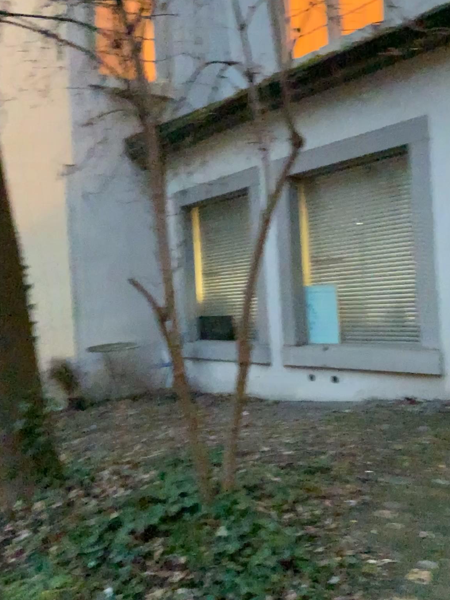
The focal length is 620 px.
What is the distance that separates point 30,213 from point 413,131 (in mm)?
2977

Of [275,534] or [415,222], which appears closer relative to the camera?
[275,534]

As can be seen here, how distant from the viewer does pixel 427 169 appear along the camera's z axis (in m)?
4.72

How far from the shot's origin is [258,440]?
168 inches

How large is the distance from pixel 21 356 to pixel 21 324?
0.18 meters

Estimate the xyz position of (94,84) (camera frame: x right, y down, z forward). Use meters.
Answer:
(-0.71, -1.18, 3.41)

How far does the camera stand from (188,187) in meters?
3.66

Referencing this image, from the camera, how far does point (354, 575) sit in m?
2.41

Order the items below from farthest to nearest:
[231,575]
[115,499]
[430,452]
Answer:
[430,452], [115,499], [231,575]

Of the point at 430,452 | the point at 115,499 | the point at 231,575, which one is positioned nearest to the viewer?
the point at 231,575

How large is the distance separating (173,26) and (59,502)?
2349 millimetres

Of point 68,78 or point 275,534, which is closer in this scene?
point 275,534

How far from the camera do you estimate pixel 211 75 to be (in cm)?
315

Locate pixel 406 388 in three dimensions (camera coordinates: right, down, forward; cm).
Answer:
(147, 71, 496)

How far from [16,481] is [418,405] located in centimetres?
304

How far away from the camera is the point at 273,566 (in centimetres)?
250

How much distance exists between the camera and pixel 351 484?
3.33m

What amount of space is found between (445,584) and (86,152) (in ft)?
9.02

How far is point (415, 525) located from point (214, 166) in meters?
2.20

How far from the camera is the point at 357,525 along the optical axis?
2830 millimetres

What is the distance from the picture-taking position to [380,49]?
3391 mm

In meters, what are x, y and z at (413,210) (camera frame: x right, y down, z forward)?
(1.50, -0.72, 4.90)

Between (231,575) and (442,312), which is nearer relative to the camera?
(231,575)
